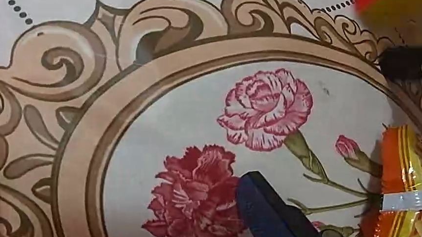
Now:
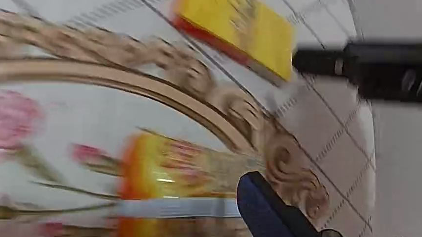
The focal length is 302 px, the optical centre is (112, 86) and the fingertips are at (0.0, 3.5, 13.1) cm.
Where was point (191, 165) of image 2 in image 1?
out of view
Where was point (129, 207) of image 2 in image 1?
[393, 200]
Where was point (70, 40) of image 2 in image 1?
[328, 25]
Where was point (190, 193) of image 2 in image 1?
out of view
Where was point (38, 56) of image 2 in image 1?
[303, 36]
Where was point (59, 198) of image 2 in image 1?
[322, 195]
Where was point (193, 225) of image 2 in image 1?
out of view
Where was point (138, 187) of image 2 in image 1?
[403, 180]
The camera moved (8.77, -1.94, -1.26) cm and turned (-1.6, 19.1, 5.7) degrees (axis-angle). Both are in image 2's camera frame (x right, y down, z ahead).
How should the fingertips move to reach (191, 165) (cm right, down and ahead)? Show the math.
In image 1: out of view, so can't triangulate
Depth by eye ≈ 13.8 cm
Right of the camera ≈ 3.8 cm
Down from the camera ≈ 3.8 cm
From the fingertips = (right, down, depth) − fingertips = (3.8, 3.8, 13.8) − (0.0, 3.5, 13.1) = (3.8, 0.3, 0.7) cm
Between the fingers? maybe
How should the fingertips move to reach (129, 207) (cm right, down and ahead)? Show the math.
In image 1: (393, 200)
Lens distortion: too large to triangulate
Depth by eye ≈ 13.5 cm
Right of the camera ≈ 0.8 cm
Down from the camera ≈ 5.7 cm
From the fingertips = (right, down, depth) − fingertips = (0.8, 5.7, 13.5) − (0.0, 3.5, 13.1) = (0.8, 2.2, 0.4) cm
Between the fingers? no
